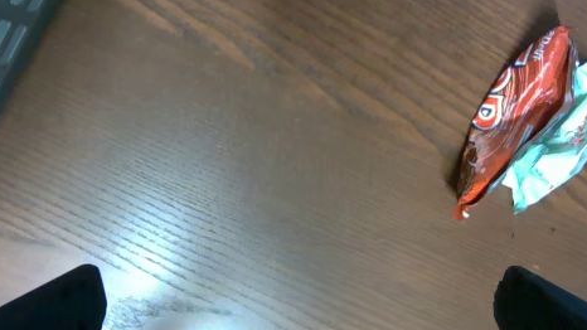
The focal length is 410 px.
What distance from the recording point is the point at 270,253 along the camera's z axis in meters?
0.33

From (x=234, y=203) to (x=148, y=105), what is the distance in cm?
9.9

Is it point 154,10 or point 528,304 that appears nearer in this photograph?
point 528,304

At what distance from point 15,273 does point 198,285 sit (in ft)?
0.44

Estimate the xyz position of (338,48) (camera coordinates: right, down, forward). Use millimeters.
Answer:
(35, -90, 313)

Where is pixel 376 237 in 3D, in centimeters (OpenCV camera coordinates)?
(6.7, 5.9, 33.7)

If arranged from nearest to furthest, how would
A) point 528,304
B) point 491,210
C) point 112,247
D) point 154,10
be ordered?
point 528,304
point 154,10
point 112,247
point 491,210

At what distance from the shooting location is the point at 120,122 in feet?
1.00

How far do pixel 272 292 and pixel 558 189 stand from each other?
259 millimetres

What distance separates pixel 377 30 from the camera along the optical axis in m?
0.31

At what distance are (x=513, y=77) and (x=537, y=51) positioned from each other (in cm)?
2.5

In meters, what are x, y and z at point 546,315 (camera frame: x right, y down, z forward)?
(0.048, 0.029, 0.078)

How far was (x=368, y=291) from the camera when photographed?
0.34m

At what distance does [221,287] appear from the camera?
0.33 m

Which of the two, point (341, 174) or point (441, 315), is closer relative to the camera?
point (341, 174)

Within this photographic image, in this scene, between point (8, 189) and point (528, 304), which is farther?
point (8, 189)

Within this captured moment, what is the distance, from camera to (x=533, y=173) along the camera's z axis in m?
0.30

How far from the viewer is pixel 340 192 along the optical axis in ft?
1.08

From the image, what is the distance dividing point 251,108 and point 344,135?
0.08m

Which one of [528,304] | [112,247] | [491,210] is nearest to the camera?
[528,304]

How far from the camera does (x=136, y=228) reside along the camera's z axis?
316 millimetres

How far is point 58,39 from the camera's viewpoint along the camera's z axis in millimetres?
291

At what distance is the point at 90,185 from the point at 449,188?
28.2 centimetres
